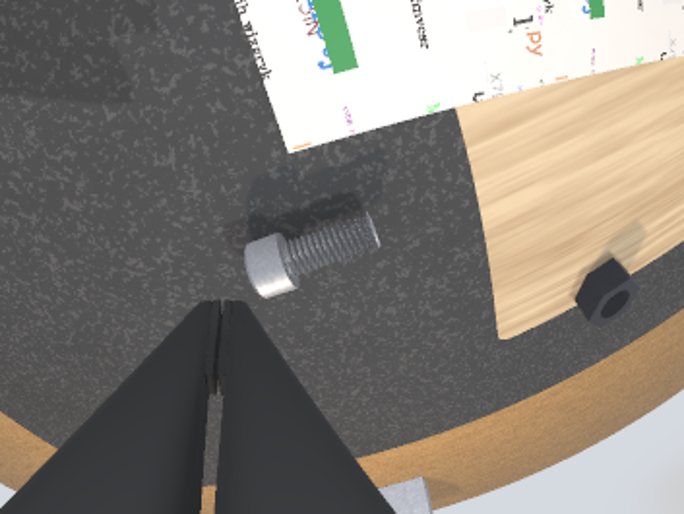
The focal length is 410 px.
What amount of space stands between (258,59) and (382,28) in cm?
4.5

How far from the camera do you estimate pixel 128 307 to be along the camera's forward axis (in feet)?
0.631

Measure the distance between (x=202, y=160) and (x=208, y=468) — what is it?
31.3 centimetres

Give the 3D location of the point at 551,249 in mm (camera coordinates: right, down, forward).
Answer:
(119, -2, 213)

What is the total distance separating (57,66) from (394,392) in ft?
0.899

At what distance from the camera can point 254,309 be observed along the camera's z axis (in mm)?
205

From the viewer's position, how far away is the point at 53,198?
0.145 metres

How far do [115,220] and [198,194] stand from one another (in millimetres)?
41

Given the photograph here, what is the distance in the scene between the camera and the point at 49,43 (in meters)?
0.105

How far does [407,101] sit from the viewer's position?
0.146 metres

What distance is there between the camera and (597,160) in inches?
7.07

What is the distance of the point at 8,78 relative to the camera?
10.8 centimetres

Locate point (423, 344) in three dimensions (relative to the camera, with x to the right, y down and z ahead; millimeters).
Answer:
(51, 53, 247)

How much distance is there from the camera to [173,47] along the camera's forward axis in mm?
118
